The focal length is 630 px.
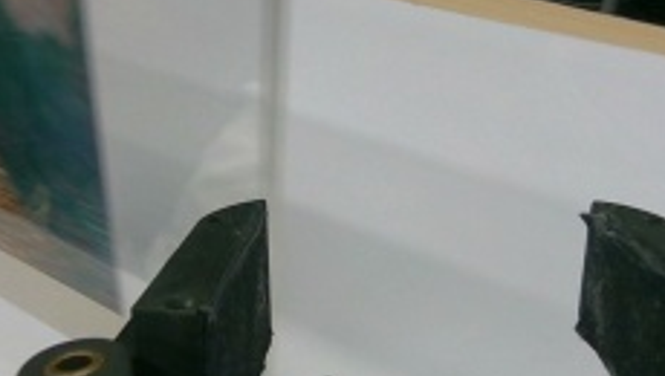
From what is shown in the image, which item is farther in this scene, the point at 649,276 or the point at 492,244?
the point at 492,244

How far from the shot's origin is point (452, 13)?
19.93 inches

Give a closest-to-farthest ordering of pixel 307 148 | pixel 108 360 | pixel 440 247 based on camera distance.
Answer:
pixel 108 360 < pixel 440 247 < pixel 307 148

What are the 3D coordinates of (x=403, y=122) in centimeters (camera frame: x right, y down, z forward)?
(4.4, -4.0, 38.5)

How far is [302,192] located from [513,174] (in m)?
0.116

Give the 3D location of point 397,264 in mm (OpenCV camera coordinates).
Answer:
(31, 36, 296)

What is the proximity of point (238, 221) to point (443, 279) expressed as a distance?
0.208m

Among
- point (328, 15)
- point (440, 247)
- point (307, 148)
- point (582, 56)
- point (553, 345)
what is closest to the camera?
point (553, 345)

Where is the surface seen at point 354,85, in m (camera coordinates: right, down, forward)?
(0.015, -0.068, 0.420)

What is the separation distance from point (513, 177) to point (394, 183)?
6.6 centimetres

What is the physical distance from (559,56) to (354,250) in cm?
23.4

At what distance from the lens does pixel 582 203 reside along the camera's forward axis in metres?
0.321

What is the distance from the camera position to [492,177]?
34.2cm

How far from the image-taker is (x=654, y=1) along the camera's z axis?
1560mm

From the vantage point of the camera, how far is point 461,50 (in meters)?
0.449

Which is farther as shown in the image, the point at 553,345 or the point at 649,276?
the point at 553,345

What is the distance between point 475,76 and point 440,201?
130 millimetres

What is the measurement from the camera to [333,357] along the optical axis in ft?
0.847

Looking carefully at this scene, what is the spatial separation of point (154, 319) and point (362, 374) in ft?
0.637

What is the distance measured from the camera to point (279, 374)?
0.834 feet

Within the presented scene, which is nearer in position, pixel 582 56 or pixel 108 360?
pixel 108 360

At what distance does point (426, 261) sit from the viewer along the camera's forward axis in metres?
0.297

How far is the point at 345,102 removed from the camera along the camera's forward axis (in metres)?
0.405
